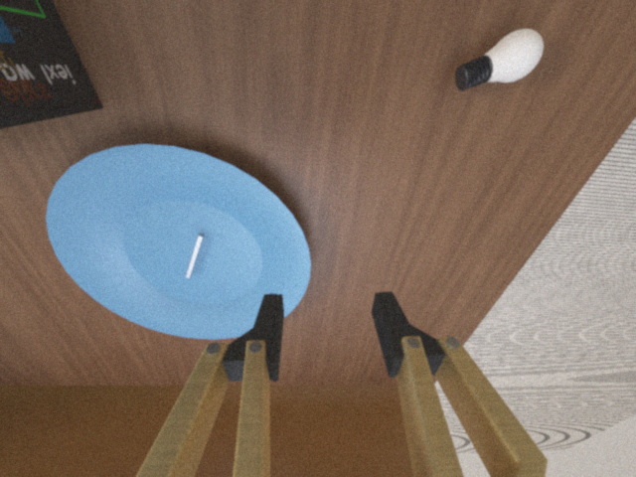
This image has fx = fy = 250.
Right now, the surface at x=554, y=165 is 20.8 cm from the gripper tips.
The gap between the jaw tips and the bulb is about 15.9 cm.
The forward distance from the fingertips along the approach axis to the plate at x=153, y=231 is 9.2 cm.
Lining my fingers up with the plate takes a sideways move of 13.5 cm left.
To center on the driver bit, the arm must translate left.
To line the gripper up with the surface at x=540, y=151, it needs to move 16.3 cm right.
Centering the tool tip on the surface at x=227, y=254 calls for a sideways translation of 8.2 cm left.
